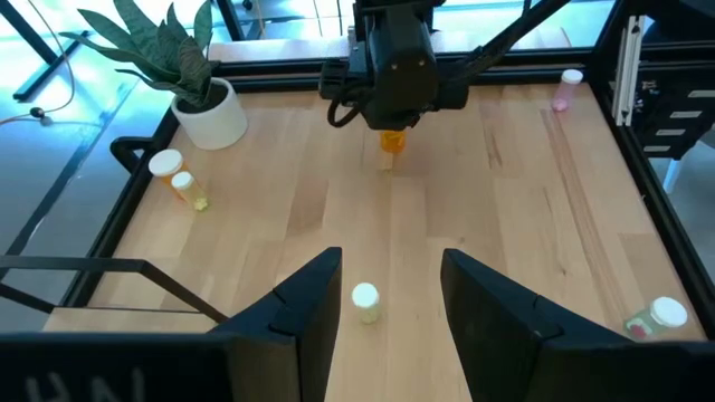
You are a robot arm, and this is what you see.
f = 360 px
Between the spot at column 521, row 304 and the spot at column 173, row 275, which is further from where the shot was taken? The spot at column 173, row 275 lies farther out.
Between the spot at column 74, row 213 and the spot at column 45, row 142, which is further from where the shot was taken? The spot at column 45, row 142 lies farther out.
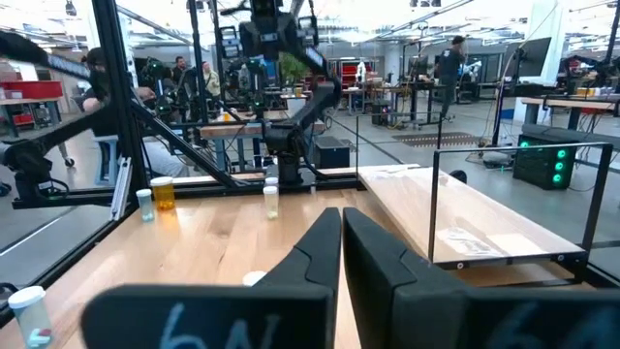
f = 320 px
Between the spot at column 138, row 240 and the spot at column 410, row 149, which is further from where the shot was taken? The spot at column 410, row 149 lies farther out.
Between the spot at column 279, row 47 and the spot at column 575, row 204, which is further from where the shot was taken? The spot at column 575, row 204 lies farther out.
